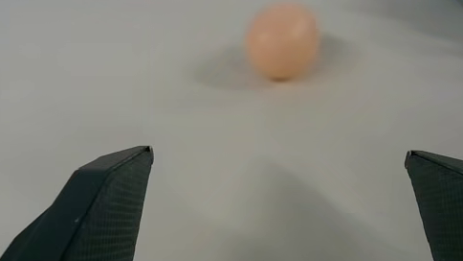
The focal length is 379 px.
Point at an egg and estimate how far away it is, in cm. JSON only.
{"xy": [282, 40], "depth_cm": 19.6}
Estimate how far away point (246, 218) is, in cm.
14.4
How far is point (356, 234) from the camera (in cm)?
13.2
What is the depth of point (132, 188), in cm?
8.6
